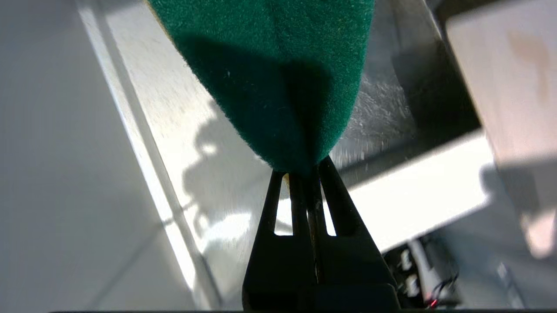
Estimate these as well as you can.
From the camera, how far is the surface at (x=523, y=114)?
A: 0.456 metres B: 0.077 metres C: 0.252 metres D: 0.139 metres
A
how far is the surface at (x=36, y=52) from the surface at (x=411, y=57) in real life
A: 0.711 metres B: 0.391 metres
A
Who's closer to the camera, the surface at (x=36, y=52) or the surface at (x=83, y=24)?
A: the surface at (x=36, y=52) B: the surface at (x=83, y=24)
A
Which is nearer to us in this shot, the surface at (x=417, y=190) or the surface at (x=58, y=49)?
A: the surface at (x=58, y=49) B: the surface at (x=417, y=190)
A
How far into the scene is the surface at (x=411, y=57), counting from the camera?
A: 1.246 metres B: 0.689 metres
B
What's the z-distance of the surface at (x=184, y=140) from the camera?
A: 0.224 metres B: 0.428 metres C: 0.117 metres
B
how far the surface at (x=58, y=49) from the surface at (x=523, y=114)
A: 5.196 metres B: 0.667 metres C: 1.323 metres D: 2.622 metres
B
